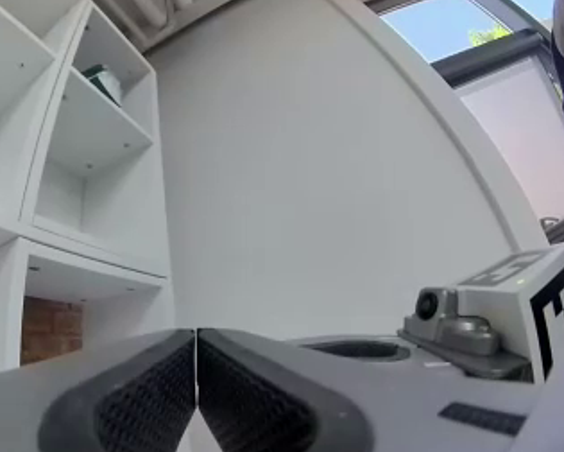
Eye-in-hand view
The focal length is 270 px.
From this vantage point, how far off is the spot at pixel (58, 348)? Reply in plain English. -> Estimated at 465 mm.
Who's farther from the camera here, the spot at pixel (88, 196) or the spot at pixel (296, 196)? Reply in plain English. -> My answer is the spot at pixel (296, 196).
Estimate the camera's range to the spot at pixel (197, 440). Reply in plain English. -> 652 mm.
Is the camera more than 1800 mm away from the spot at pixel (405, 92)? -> No
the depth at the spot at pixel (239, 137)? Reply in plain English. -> It's 975 mm away.
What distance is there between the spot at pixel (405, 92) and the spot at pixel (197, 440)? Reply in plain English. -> It comes to 1242 mm.
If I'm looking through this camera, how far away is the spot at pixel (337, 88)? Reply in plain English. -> Depth: 940 mm.
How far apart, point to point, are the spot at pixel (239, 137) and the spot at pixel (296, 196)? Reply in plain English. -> Around 336 mm, point to point.
